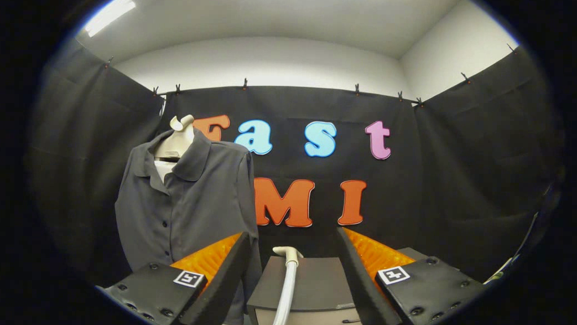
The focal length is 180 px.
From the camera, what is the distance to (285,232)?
3.327 feet

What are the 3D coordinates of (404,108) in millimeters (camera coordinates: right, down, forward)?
(942, -497, 1195)

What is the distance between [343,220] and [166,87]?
2360mm

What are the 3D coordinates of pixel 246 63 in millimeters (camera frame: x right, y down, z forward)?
(-483, -1273, 1719)

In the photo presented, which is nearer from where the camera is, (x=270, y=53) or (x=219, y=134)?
(x=219, y=134)

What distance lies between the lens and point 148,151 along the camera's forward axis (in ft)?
1.32

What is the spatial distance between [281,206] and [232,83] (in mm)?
1500

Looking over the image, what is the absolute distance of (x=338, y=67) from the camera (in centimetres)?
178.9

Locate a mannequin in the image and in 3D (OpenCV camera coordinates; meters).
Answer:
(176, 143), at (-0.319, -0.060, 0.446)

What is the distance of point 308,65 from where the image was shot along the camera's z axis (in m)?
1.76

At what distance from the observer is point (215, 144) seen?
445 millimetres

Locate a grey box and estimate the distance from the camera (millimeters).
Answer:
[316,290], 356 millimeters

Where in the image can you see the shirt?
(186, 201)

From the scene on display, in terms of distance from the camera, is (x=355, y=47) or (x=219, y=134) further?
(x=355, y=47)

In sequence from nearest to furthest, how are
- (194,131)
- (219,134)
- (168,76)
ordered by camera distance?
(194,131) → (219,134) → (168,76)

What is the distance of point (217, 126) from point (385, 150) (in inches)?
45.31

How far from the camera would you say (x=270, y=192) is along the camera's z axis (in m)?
1.05

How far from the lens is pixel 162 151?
0.44 meters

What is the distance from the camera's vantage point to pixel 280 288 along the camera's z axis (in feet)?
1.19

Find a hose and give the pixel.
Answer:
(283,295)

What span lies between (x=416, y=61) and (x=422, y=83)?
1.330 feet
